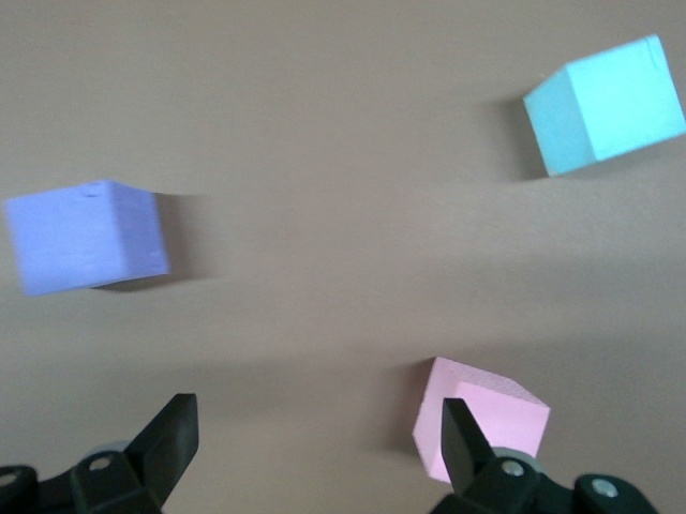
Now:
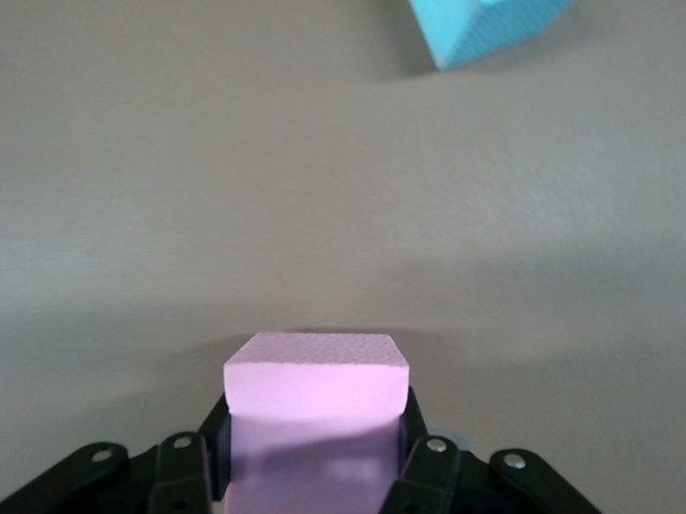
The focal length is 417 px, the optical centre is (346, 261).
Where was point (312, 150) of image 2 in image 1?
[457, 229]
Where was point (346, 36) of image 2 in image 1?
[486, 151]
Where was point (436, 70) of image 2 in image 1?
[547, 176]
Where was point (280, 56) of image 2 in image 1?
[440, 162]
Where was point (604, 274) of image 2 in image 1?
[652, 327]
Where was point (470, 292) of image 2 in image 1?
[556, 333]
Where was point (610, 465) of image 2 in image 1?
[645, 460]
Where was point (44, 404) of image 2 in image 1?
[268, 386]
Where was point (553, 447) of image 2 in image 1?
[606, 443]
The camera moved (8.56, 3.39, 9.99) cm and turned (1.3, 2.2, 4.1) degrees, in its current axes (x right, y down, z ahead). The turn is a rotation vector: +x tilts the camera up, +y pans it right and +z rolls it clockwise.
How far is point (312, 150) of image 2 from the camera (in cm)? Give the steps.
Match in image 1: (457, 229)
Lens distortion: small
Corrected for the turn = (457, 229) rotated by (-1.3, -2.2, -4.1) degrees = (438, 232)
Parallax in x = 438 - 312 = 126 px
Pixels from centre = 438 - 346 = 92 px
Depth = (focal length × move right - pixels from centre × move ahead) / parallax = (417 × 8.56 - 92 × 9.99) / 126 = (3569.52 - 919.08) / 126 = 2650.44 / 126 = 21.0 cm
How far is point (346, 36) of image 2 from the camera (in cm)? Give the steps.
Match in image 1: (486, 151)
Lens distortion: small
Corrected for the turn = (486, 151) rotated by (-1.3, -2.2, -4.1) degrees = (460, 153)
Parallax in y = 153 - 36 = 117 px
Pixels from centre = 153 - 261 = -108 px
Depth = (focal length × move down - pixels from centre × move ahead) / parallax = (417 × 3.39 - (-108) × 9.99) / 117 = (1413.63 - (-1078.92)) / 117 = 2492.55 / 117 = 21.3 cm
